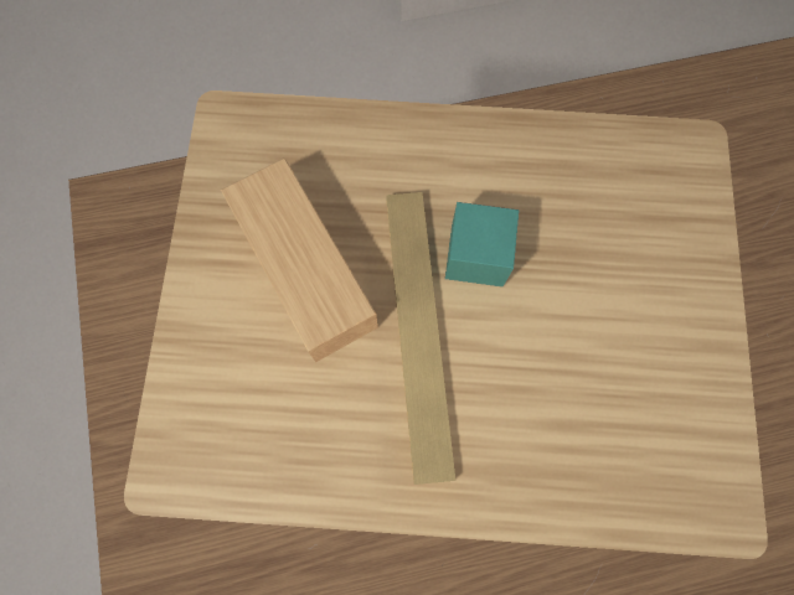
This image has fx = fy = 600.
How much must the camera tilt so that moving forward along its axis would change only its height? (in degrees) 16
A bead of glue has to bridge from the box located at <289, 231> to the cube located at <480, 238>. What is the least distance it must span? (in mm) 55
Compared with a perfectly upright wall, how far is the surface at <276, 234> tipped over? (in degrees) 90
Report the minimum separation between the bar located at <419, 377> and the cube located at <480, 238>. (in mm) 9
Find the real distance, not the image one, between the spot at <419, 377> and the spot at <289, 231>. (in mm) 122
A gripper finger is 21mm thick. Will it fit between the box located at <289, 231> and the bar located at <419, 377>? Nope
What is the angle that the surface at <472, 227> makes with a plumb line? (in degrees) 90
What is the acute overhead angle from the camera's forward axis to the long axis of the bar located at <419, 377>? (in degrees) 6
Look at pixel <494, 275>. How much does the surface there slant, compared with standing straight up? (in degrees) 0
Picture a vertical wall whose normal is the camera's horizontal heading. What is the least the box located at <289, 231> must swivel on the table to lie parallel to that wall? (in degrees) 60
